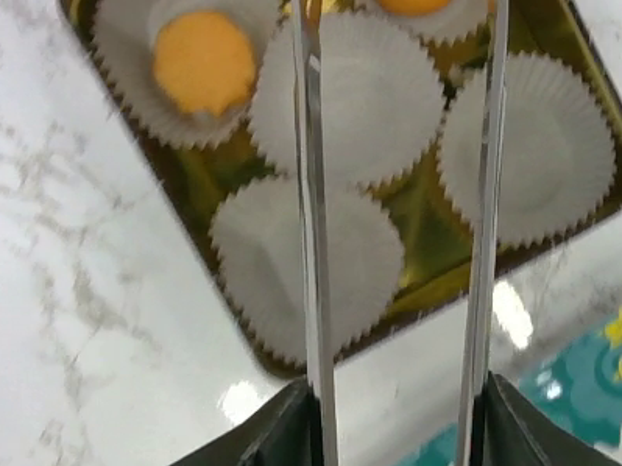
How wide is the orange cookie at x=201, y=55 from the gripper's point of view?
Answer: 4.3 cm
